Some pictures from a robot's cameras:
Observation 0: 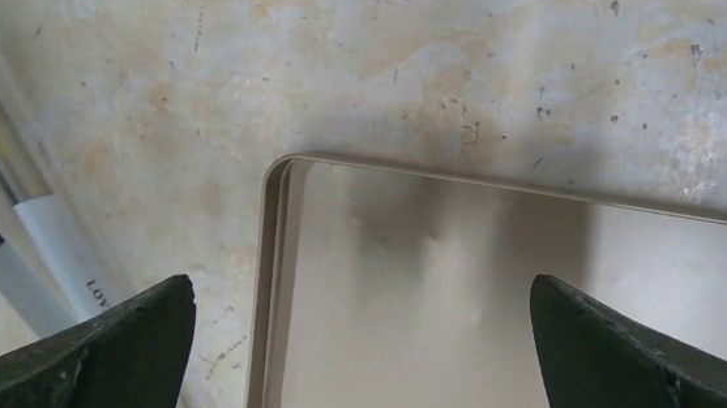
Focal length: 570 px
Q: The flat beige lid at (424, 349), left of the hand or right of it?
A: right
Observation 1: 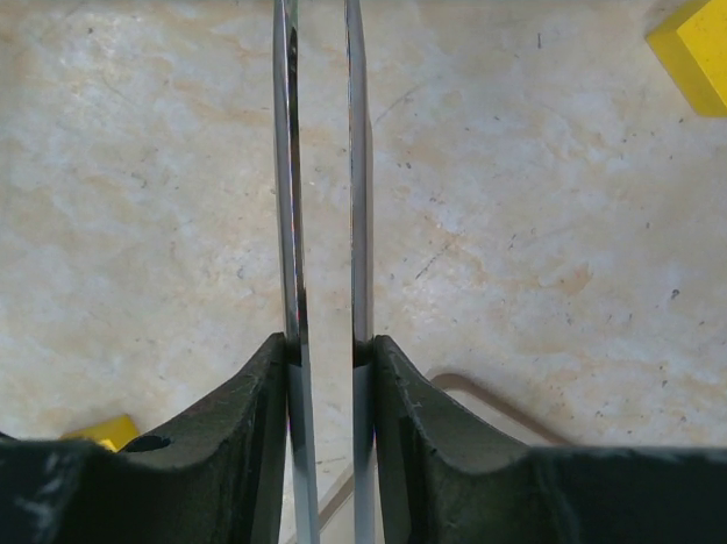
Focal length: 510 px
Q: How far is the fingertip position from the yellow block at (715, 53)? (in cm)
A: about 21.3cm
